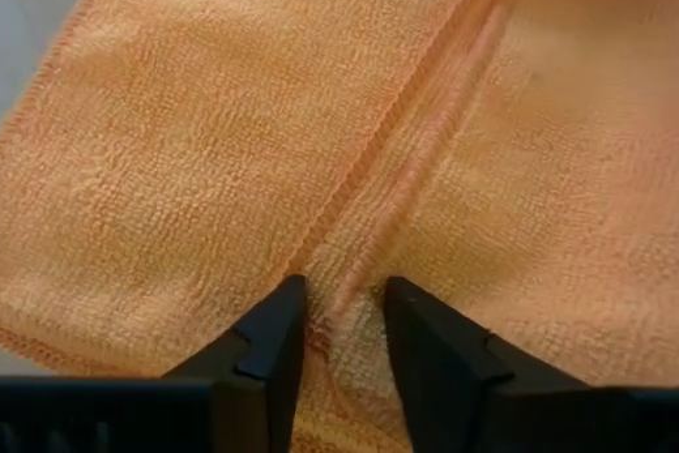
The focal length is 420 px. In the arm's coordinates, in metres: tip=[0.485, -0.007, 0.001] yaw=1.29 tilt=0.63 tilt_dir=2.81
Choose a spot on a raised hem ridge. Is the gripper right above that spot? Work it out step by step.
Raised hem ridge: pixel (347, 277)
Where the gripper would land: (345, 296)
Offset right in the image ≈ 0.000 m
Offset up in the image ≈ 0.004 m
Image right, in the arm's axes = (cos(yaw), sin(yaw)) = (cos(1.29), sin(1.29)) = (0.277, 0.961)
Image up, in the arm's axes = (-sin(yaw), cos(yaw)) = (-0.961, 0.277)
Move = offset right * image right + offset up * image up = 0.000 * (0.277, 0.961) + 0.004 * (-0.961, 0.277) = (-0.004, 0.001) m
Target = tip + move = (0.485, -0.007) + (-0.004, 0.001) = (0.481, -0.006) m
Distance to move = sqrt((-0.004)^2 + 0.001^2) = 0.004 m
Lined up (within 0.02 m)? 0.004 < 0.02, so yes
